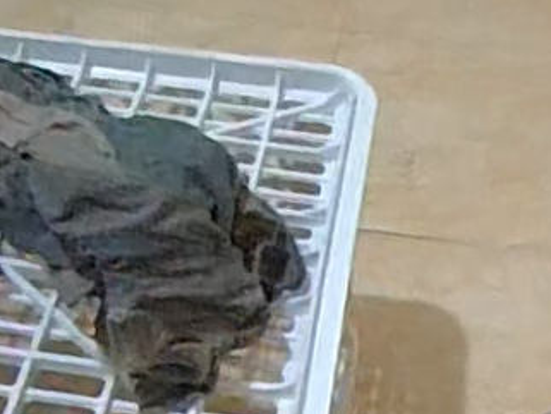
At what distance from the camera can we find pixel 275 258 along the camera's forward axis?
0.58 metres

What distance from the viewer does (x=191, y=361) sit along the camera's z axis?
51.0 cm

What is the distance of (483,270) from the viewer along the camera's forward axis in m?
0.96

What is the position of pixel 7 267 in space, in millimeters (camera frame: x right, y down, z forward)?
(-143, 32, 587)

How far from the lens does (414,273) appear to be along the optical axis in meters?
0.94

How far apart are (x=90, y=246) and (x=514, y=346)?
49.5cm

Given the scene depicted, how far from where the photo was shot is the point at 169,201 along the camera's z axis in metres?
0.50

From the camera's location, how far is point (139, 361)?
49.5 centimetres

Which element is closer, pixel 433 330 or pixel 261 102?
pixel 261 102

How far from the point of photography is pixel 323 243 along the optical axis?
23.58 inches

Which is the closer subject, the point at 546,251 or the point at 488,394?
the point at 488,394

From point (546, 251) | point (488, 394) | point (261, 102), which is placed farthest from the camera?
point (546, 251)

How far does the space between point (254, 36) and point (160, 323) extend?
2.480 feet

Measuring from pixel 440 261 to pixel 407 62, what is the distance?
34.7 cm

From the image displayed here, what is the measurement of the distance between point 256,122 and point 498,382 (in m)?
0.32

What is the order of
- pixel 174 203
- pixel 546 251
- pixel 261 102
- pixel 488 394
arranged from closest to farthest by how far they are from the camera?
pixel 174 203 → pixel 261 102 → pixel 488 394 → pixel 546 251

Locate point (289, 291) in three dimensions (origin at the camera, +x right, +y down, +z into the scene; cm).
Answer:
(0.8, 4.6, 58.5)

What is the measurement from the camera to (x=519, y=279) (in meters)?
0.95

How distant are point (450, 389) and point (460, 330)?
5.6 cm

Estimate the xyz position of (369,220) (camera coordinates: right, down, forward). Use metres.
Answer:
(0.087, 0.013, 0.987)

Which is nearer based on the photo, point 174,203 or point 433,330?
point 174,203

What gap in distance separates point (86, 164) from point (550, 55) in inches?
34.74

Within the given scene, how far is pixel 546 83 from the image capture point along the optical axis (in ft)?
3.95
